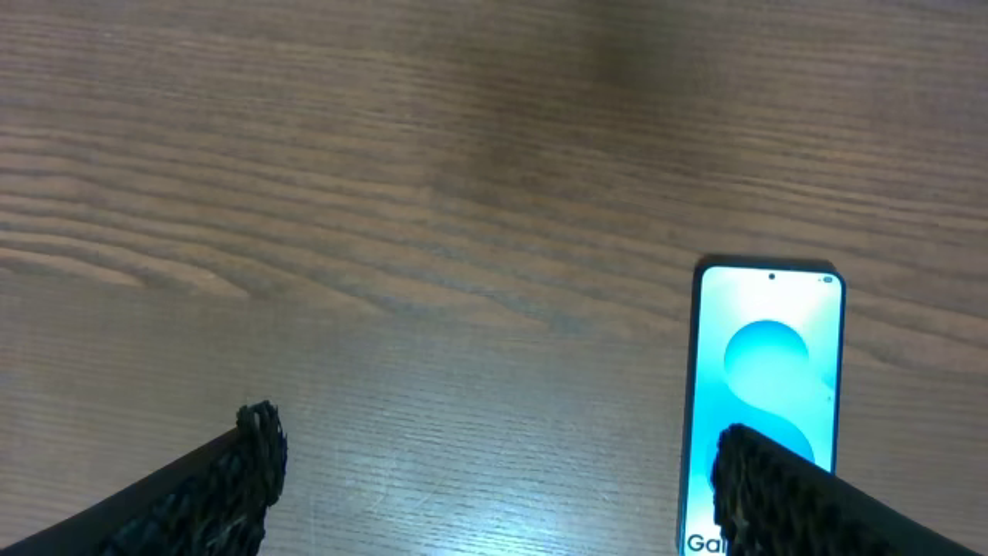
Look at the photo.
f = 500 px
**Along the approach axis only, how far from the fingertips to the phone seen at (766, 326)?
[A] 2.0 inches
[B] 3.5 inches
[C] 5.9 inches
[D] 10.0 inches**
C

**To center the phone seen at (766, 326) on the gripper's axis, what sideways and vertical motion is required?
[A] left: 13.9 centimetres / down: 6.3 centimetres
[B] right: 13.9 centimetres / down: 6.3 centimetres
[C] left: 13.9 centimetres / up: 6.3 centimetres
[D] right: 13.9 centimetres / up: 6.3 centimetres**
B

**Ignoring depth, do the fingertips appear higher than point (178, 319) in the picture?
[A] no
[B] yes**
A

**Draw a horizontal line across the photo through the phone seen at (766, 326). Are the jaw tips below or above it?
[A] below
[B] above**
A

